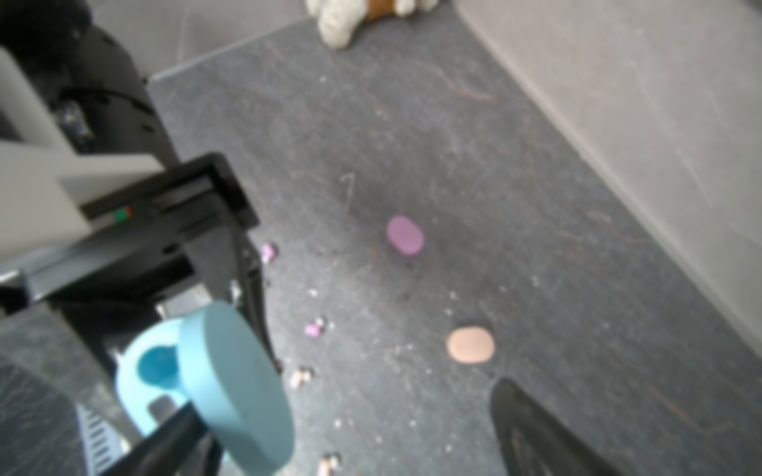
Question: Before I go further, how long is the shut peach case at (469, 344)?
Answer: approximately 6.4cm

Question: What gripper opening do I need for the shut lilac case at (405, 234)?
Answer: approximately 6.0cm

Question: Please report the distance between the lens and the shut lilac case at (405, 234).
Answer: approximately 39.3cm

